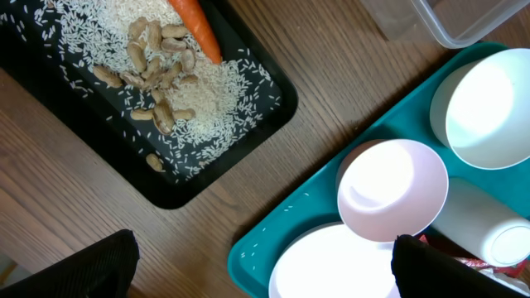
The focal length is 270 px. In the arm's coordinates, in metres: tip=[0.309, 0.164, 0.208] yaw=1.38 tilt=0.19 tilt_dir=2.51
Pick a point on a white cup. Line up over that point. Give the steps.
White cup: pixel (475, 220)
Spot straight below the gripper: (249, 127)
Error right in the picture ≈ 0.232 m
Error up in the picture ≈ -0.085 m
Picture right, in the arm's axes = (cos(yaw), sin(yaw)) = (cos(1.38), sin(1.38)) = (0.190, 0.982)
Picture up, in the arm's axes = (-sin(yaw), cos(yaw)) = (-0.982, 0.190)
Move = error right × picture right + error up × picture up = 0.232 × (0.190, 0.982) + (-0.085) × (-0.982, 0.190) = (0.128, 0.212) m
New position = tip + move = (0.309, 0.164) + (0.128, 0.212) = (0.437, 0.376) m
Length of the move = √(0.128² + 0.212²) = 0.248 m
Lined up before the move (within 0.02 m)? 0.248 ≥ 0.02, so no
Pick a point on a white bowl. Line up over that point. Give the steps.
White bowl: pixel (481, 100)
Spot straight below the gripper: (249, 127)
Error right in the picture ≈ 0.263 m
Error up in the picture ≈ 0.031 m
Picture right, in the arm's axes = (cos(yaw), sin(yaw)) = (cos(1.38), sin(1.38)) = (0.190, 0.982)
Picture up, in the arm's axes = (-sin(yaw), cos(yaw)) = (-0.982, 0.190)
Move = error right × picture right + error up × picture up = 0.263 × (0.190, 0.982) + 0.031 × (-0.982, 0.190) = (0.020, 0.264) m
New position = tip + move = (0.309, 0.164) + (0.020, 0.264) = (0.329, 0.428) m
Length of the move = √(0.020² + 0.264²) = 0.265 m
Lined up before the move (within 0.02 m)? 0.265 ≥ 0.02, so no
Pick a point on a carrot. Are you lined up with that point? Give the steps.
Carrot: pixel (197, 16)
Spot straight below the gripper: (249, 127)
Error right in the picture ≈ -0.047 m
Error up in the picture ≈ 0.108 m
Picture right, in the arm's axes = (cos(yaw), sin(yaw)) = (cos(1.38), sin(1.38)) = (0.190, 0.982)
Picture up, in the arm's axes = (-sin(yaw), cos(yaw)) = (-0.982, 0.190)
Move = error right × picture right + error up × picture up = -0.047 × (0.190, 0.982) + 0.108 × (-0.982, 0.190) = (-0.115, -0.026) m
New position = tip + move = (0.309, 0.164) + (-0.115, -0.026) = (0.194, 0.138) m
Length of the move = √((-0.115)² + (-0.026)²) = 0.118 m
Lined up (within 0.02 m)? 0.118 ≥ 0.02, so no
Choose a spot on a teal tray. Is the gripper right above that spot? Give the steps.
Teal tray: pixel (306, 210)
Spot straight below the gripper: (249, 127)
Error right in the picture ≈ 0.071 m
Error up in the picture ≈ -0.106 m
Picture right, in the arm's axes = (cos(yaw), sin(yaw)) = (cos(1.38), sin(1.38)) = (0.190, 0.982)
Picture up, in the arm's axes = (-sin(yaw), cos(yaw)) = (-0.982, 0.190)
Move = error right × picture right + error up × picture up = 0.071 × (0.190, 0.982) + (-0.106) × (-0.982, 0.190) = (0.118, 0.050) m
New position = tip + move = (0.309, 0.164) + (0.118, 0.050) = (0.427, 0.214) m
Length of the move = √(0.118² + 0.050²) = 0.128 m
Lined up (within 0.02 m)? 0.128 ≥ 0.02, so no
